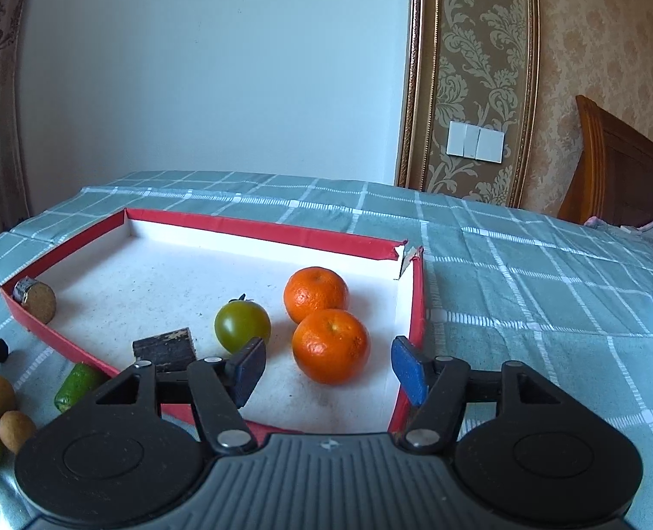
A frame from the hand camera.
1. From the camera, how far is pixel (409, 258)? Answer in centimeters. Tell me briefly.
Pixel (409, 258) has a depth from the camera of 27.0 cm.
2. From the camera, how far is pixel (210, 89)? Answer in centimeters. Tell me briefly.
Pixel (210, 89) has a depth from the camera of 71.8 cm.
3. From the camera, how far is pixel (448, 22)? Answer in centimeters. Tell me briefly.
Pixel (448, 22) has a depth from the camera of 59.4 cm.
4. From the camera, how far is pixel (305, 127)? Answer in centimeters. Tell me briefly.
Pixel (305, 127) has a depth from the camera of 78.7 cm.
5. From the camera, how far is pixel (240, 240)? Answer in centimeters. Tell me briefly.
Pixel (240, 240) has a depth from the camera of 30.2 cm.
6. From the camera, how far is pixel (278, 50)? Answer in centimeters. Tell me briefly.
Pixel (278, 50) has a depth from the camera of 68.2 cm.
